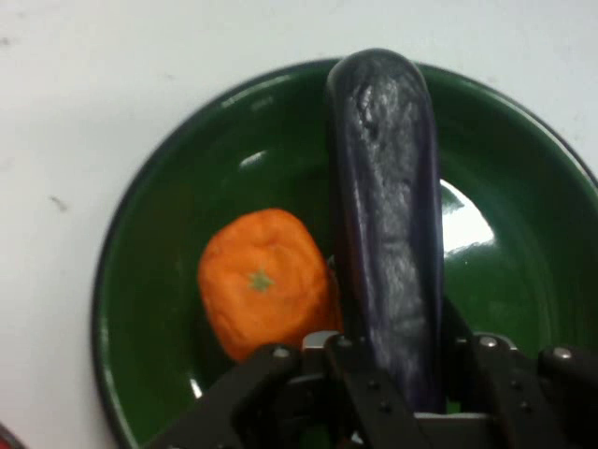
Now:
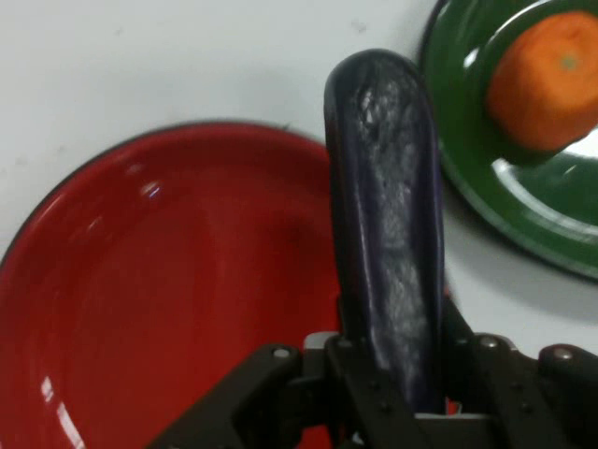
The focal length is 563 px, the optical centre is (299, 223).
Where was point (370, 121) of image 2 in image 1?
moved
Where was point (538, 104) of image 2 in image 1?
[227, 344]
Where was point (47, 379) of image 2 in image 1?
out of view
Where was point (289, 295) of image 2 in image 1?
out of view
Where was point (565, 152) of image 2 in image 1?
hidden
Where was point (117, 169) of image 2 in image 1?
out of view
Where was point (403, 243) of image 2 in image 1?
moved
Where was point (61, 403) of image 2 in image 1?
out of view
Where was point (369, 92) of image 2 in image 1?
moved
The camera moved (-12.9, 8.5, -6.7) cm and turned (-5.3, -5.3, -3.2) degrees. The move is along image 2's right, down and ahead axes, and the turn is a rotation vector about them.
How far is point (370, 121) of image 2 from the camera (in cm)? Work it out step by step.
Same point in image 1: it moved, so can't triangulate
Depth ≈ 16.4 cm
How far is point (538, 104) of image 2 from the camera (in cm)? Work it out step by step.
Same point in image 1: (227, 344)
Lens distortion: small
Corrected for the turn = (227, 344) rotated by (5.3, 5.3, 3.2) degrees = (275, 287)
Disparity in x = 275 - 538 = -263 px
Pixels from centre = 275 - 299 = -24 px
Depth = (focal length × move right - pixels from centre × move ahead) / disparity = (563 × (-12.9) - (-24) × (-6.7)) / (-263) = (-7262.7 - 160.8) / (-263) = -7423.5 / (-263) = 28.2 cm
